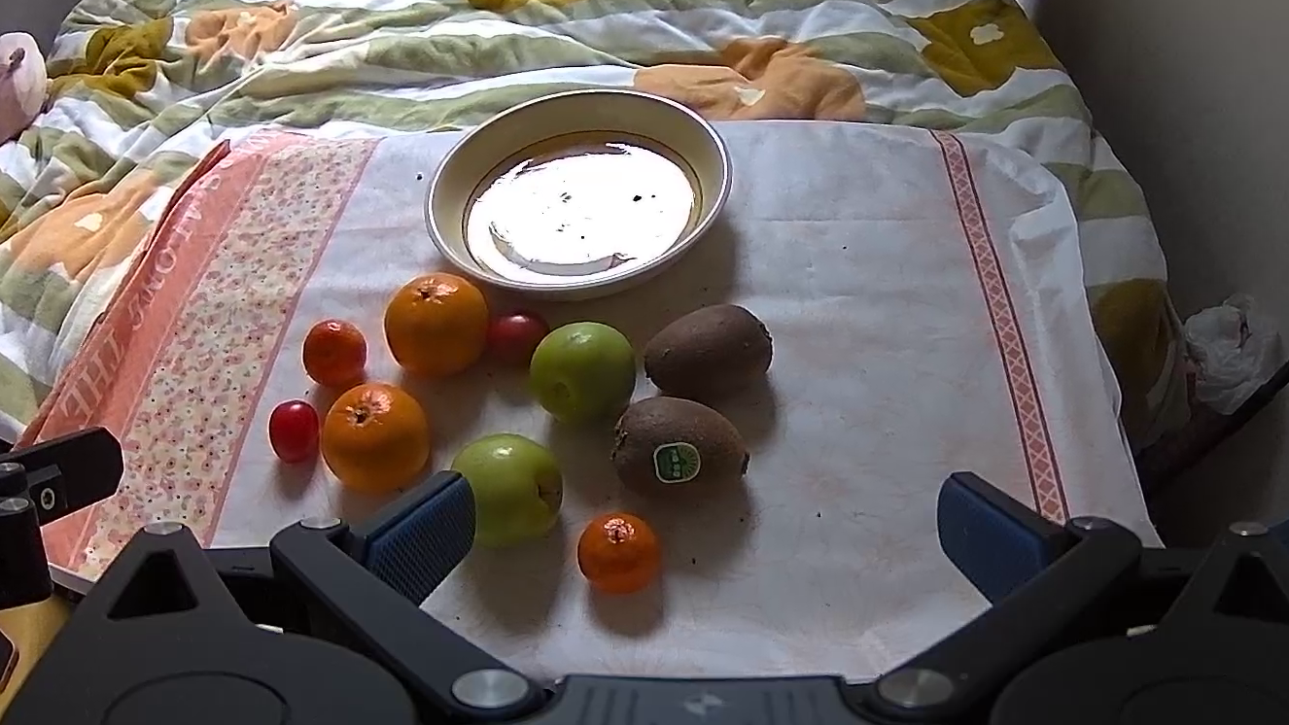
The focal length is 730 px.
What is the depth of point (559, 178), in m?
0.494
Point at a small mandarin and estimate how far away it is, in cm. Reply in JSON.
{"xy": [620, 553], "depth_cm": 30.1}
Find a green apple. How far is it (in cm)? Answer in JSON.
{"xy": [511, 488], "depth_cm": 31.0}
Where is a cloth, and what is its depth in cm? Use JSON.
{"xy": [837, 255], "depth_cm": 45.0}
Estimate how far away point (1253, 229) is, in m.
0.715
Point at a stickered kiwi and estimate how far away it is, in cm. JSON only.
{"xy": [681, 459], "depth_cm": 32.1}
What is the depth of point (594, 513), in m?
0.342
